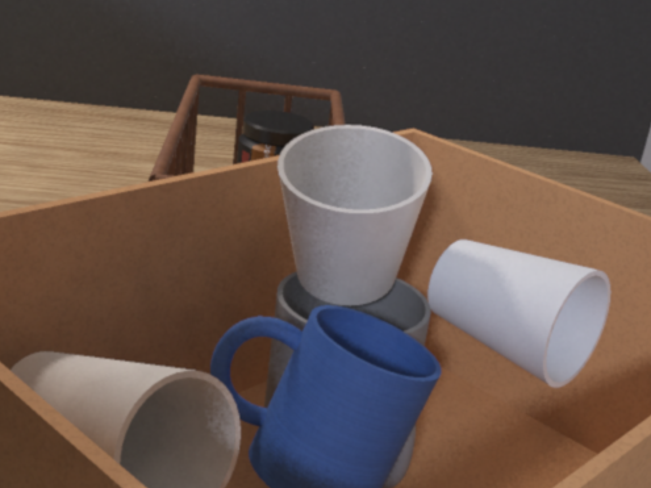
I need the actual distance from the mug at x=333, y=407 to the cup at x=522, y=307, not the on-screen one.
About 4.8 in.
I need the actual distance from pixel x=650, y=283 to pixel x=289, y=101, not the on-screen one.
About 18.9 in.
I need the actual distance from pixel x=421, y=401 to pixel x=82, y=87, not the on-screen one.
About 34.9 in.
